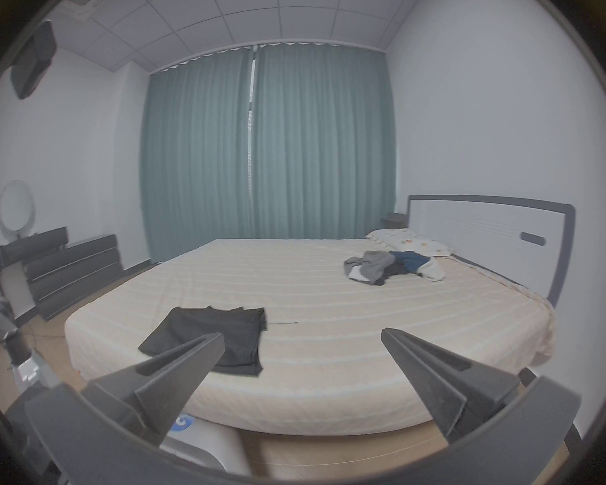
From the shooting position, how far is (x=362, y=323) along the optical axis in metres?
0.465

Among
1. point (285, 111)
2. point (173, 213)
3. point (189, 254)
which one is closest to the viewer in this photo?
point (189, 254)

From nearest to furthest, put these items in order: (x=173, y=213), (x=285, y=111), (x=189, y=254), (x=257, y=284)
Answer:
(x=257, y=284) < (x=189, y=254) < (x=285, y=111) < (x=173, y=213)

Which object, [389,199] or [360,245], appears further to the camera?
[389,199]

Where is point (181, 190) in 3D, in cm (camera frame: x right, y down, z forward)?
(-148.9, -65.2, 179.8)

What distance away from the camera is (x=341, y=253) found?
1.167 metres

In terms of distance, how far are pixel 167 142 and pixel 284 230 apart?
6.232ft

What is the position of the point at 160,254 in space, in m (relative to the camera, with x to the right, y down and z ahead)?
(-2.006, 0.150, 1.984)

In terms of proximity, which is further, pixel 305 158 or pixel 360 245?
pixel 305 158

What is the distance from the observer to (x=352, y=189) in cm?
186.4

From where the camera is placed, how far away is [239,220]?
1.907 metres

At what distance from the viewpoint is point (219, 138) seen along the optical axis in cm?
168.3

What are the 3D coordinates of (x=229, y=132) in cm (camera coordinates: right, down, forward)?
(-82.8, -125.1, 167.3)

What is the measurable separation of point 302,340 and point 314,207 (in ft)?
5.350

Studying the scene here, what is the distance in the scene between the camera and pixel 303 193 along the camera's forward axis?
186.1 cm

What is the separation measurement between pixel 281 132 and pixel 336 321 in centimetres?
190.1

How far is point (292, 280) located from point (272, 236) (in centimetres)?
125.6

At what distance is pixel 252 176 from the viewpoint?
180.0 centimetres

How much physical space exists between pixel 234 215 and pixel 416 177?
6.485 ft

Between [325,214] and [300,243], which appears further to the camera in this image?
[325,214]

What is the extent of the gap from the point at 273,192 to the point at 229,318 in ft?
5.240

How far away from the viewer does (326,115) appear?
5.416 feet

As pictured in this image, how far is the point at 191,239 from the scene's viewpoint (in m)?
1.948
